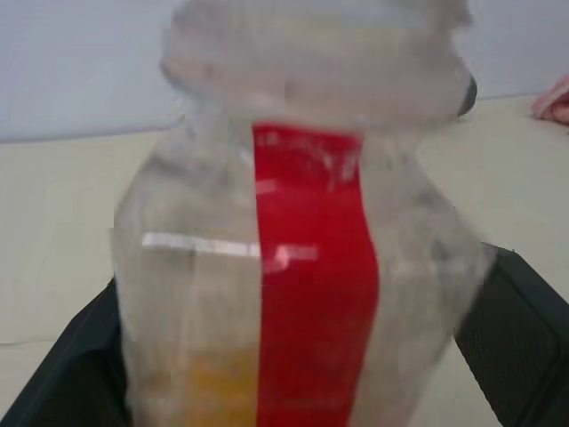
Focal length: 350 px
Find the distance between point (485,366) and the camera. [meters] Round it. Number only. 0.07
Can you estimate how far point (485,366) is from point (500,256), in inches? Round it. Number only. 1
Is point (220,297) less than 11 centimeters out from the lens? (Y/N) Y
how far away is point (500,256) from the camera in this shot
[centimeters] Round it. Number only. 8
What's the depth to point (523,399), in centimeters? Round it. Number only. 7
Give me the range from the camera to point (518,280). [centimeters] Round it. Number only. 7
